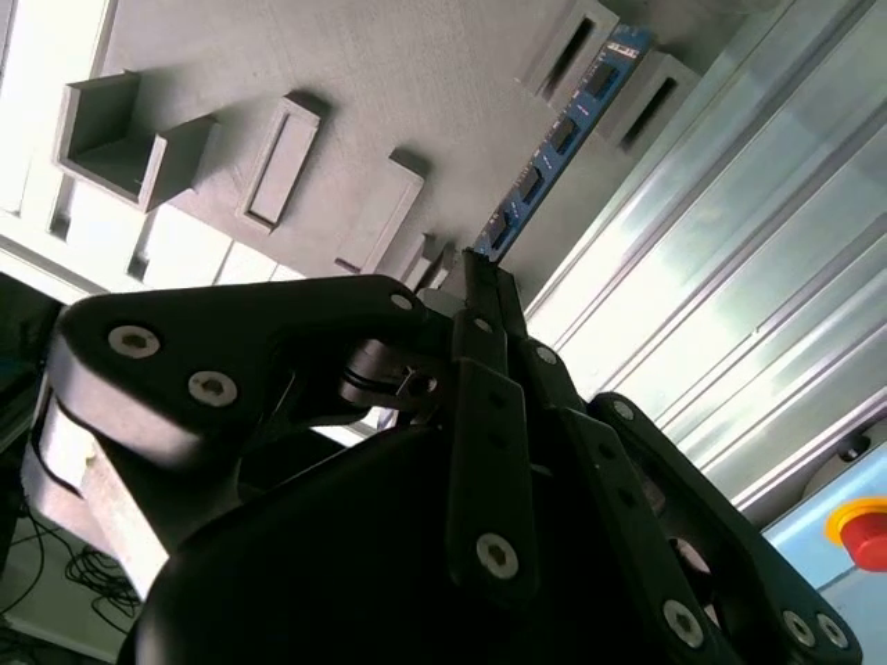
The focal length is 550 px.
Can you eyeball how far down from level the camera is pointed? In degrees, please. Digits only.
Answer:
57
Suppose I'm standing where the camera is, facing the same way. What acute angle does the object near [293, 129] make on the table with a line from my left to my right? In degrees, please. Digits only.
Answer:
60
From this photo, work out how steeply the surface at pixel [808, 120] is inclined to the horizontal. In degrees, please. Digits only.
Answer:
3
